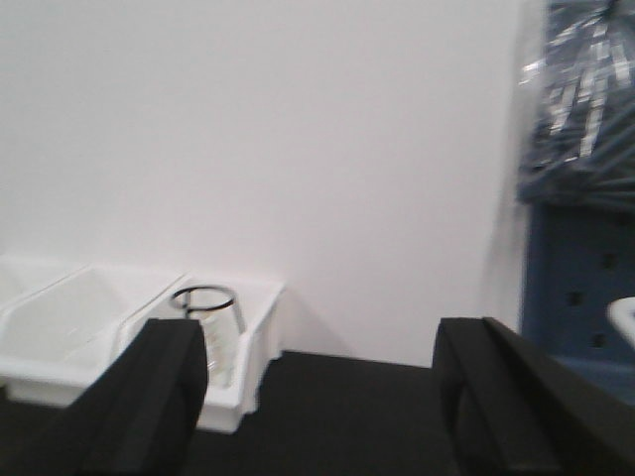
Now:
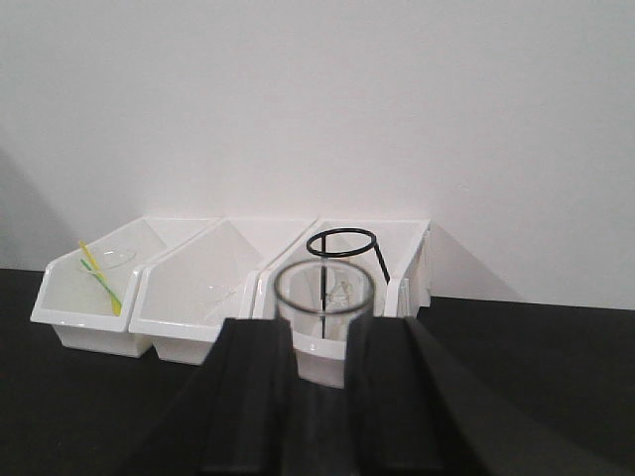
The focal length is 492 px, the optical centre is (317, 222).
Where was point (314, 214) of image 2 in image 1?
[180, 270]
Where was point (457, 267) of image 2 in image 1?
[305, 325]
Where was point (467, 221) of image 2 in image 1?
[315, 286]
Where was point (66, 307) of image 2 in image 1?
out of view
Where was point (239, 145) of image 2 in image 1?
[118, 198]
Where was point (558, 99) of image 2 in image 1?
[387, 197]
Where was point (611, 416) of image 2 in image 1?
[404, 451]
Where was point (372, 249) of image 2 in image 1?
[231, 305]
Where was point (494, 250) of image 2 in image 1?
[335, 312]
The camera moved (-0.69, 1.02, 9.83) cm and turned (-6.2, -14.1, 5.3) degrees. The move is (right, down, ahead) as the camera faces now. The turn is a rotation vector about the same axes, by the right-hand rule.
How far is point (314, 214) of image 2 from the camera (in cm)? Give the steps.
Match in image 1: (180, 270)
Lens distortion: small
Corrected for the turn = (180, 270) rotated by (6.2, 14.1, -5.3) degrees = (307, 222)
Disparity in y = 222 - 214 = 8 px, too small to triangulate
Estimated depth ≈ 70.8 cm
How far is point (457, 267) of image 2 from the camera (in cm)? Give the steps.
Match in image 1: (305, 325)
Lens distortion: small
Corrected for the turn = (305, 325) rotated by (6.2, 14.1, -5.3) degrees = (434, 267)
Disparity in x = 434 - 457 = -23 px
Pixels from centre = 434 - 317 = 117 px
Depth = (focal length · move right - pixels from centre · move ahead) / disparity = (492 · (-0.69) - 117 · 9.83) / (-23) = (-339.48 - 1150.11) / (-23) = -1489.59 / (-23) = 64.8 cm
